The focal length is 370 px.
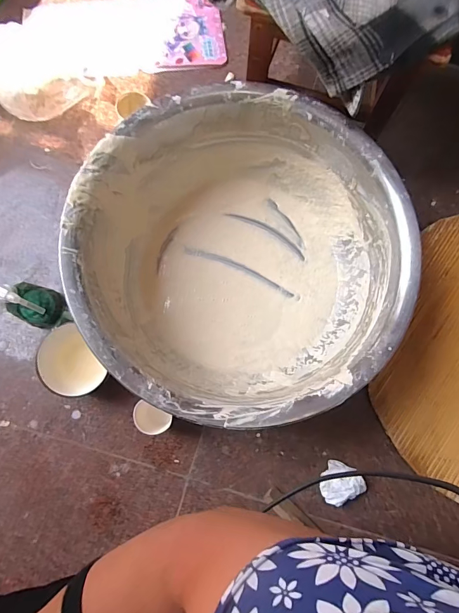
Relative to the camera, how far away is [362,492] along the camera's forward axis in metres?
0.726

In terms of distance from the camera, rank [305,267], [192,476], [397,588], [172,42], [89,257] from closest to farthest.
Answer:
[397,588] < [89,257] < [192,476] < [305,267] < [172,42]

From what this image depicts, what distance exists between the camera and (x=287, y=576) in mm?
183

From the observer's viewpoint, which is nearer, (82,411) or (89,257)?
(89,257)

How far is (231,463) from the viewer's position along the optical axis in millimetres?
760

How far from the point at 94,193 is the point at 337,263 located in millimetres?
519

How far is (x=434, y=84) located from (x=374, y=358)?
0.655m

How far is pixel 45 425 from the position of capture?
77.7cm

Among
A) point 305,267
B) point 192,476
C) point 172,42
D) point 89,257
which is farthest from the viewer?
point 172,42

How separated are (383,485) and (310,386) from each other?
31.1 cm

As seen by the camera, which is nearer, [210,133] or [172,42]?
[210,133]

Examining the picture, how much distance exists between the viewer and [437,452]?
75.0 centimetres

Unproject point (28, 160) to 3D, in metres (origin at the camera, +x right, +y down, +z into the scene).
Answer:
(-0.452, -0.326, 0.892)

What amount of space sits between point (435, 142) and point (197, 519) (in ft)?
3.140

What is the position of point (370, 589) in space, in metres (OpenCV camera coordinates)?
(0.065, 0.131, 0.159)

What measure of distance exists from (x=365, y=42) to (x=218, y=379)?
639 millimetres

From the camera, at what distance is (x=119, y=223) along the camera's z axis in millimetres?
779

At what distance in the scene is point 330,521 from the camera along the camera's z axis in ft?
2.406

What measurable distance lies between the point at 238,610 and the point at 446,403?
0.745 m

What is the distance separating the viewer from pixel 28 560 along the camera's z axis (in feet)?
2.350

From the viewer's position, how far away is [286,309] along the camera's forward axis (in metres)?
0.826

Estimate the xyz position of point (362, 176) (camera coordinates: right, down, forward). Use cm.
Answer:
(25.9, -24.9, 72.3)

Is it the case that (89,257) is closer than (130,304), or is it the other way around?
(89,257)
